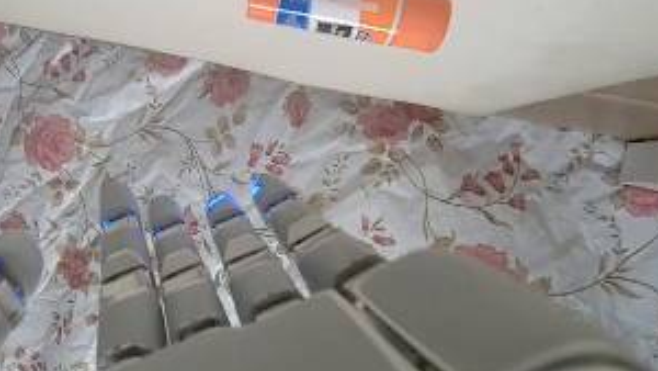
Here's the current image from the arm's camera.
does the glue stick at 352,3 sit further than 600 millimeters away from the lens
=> nope
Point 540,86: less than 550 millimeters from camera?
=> yep
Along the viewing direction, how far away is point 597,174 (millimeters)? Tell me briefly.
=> 668 millimeters or so.
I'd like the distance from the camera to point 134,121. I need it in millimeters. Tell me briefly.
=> About 646 millimeters from the camera.
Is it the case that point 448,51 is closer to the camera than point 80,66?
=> yep
